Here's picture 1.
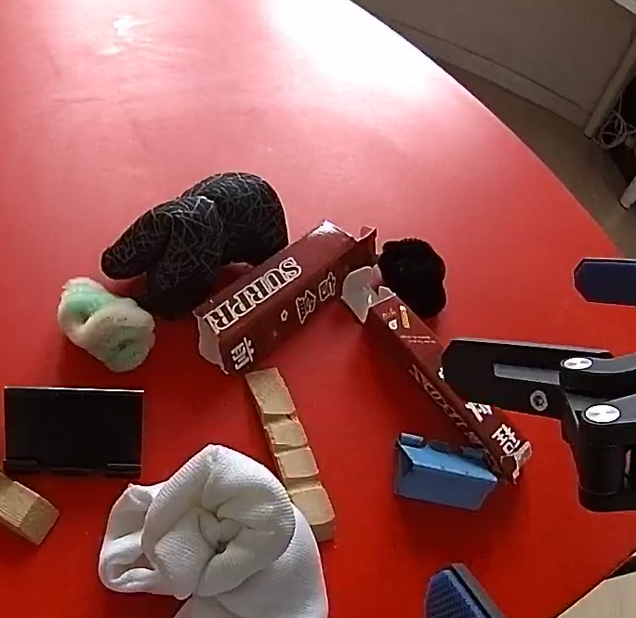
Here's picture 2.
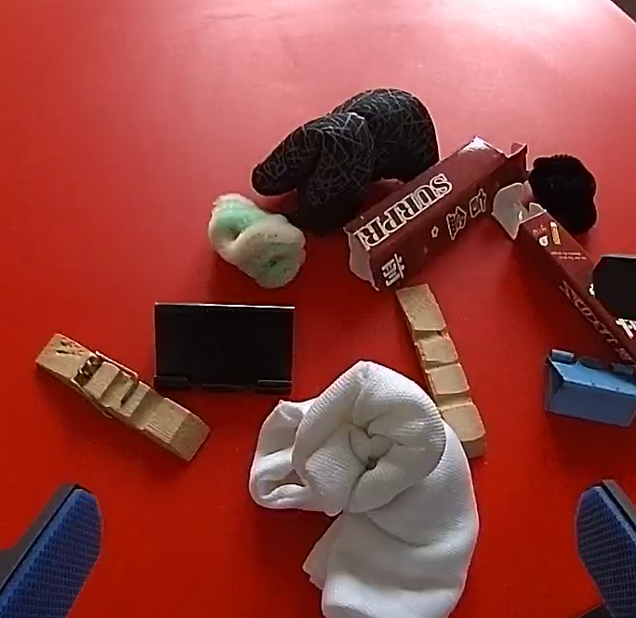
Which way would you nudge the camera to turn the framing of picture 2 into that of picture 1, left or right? right
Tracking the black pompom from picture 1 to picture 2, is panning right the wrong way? no
